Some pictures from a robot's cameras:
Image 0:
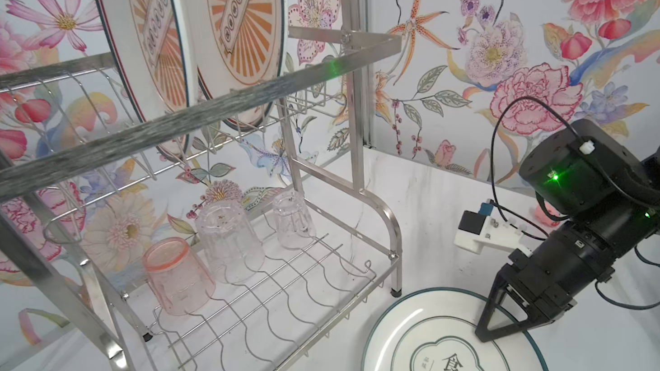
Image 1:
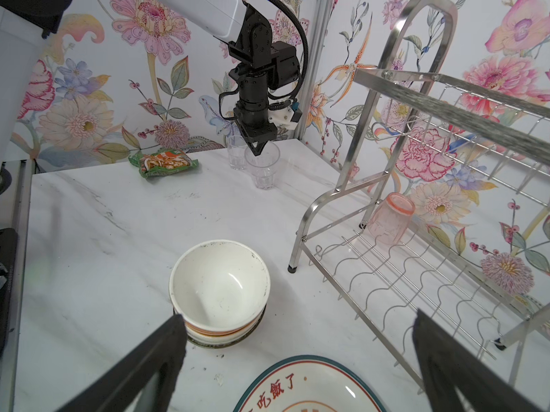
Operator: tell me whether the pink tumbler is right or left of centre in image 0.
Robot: Left.
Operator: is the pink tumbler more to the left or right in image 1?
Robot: Right.
